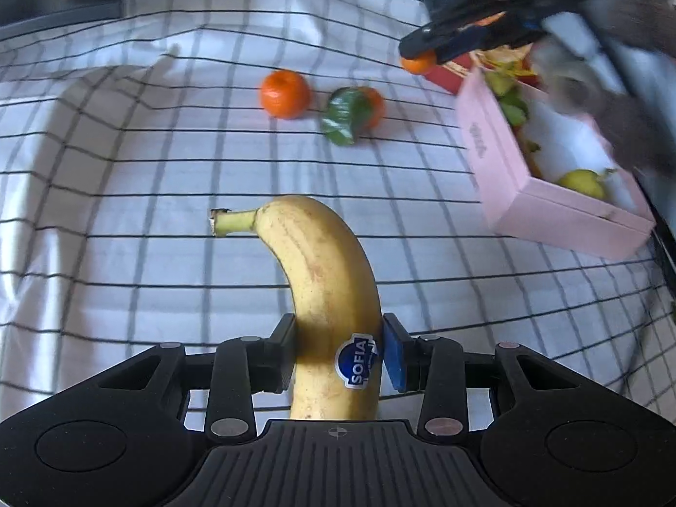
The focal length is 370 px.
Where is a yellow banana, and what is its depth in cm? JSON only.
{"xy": [320, 263], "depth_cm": 14.9}
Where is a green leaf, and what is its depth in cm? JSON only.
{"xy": [357, 109], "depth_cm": 30.4}
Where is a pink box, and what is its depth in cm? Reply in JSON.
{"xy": [553, 209], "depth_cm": 26.8}
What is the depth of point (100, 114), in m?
0.265
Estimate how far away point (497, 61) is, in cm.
38.3
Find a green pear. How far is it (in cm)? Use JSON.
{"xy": [581, 183], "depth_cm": 28.8}
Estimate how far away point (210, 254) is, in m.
0.232
